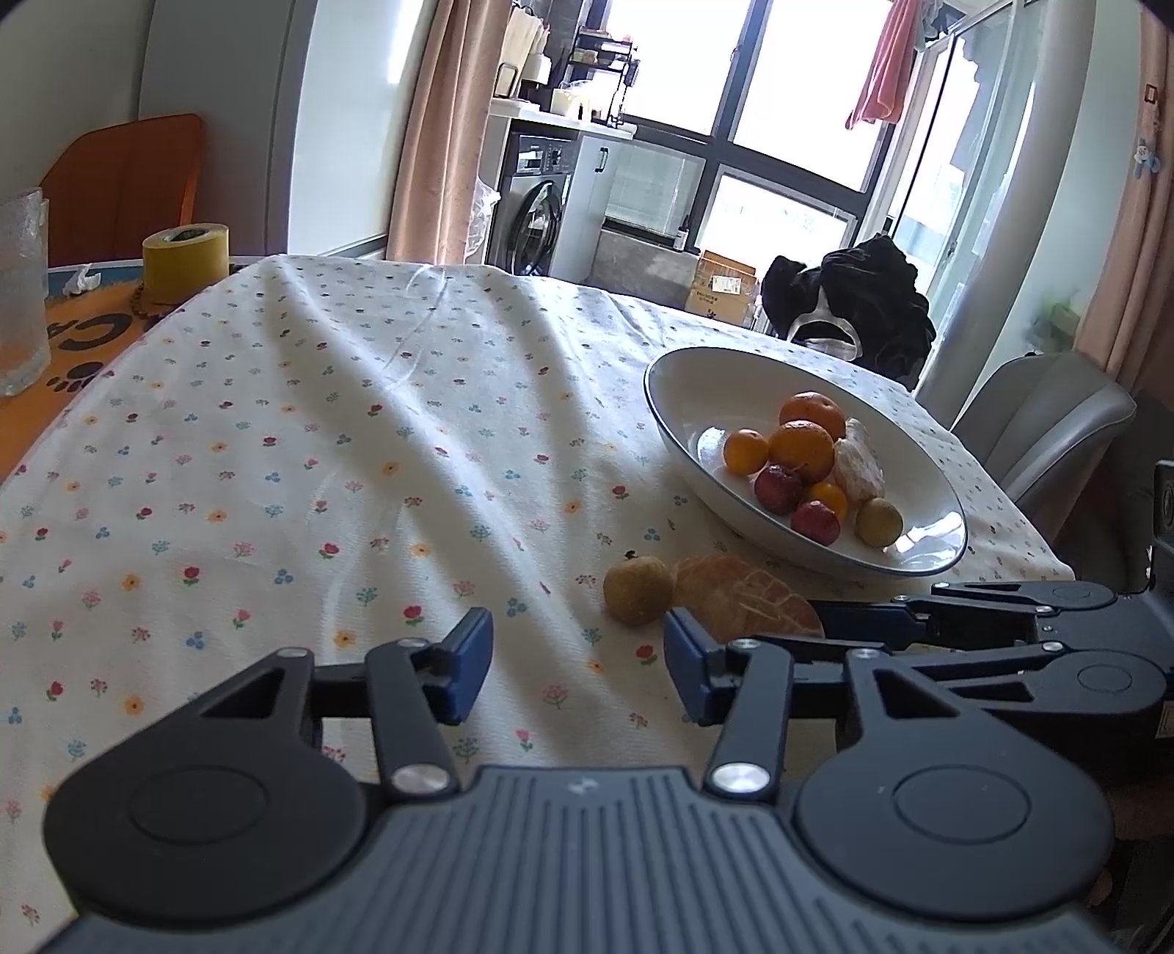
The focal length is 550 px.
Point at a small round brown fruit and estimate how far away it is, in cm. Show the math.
Pixel: (637, 588)
Edge pixels: (604, 598), (672, 584)
Size in pixels = √((672 − 604)² + (598 − 584)²) = 69 px
Physical size ≈ 2.6 cm
Distance = focal length × physical size / size in pixels = 550 × 2.6 / 69 = 20.7 cm
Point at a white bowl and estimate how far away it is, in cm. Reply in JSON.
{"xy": [703, 392], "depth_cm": 32.9}
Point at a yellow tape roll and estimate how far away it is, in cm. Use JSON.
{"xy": [185, 260], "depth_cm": 32.0}
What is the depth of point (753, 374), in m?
0.35
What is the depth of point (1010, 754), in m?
0.05
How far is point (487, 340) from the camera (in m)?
0.36
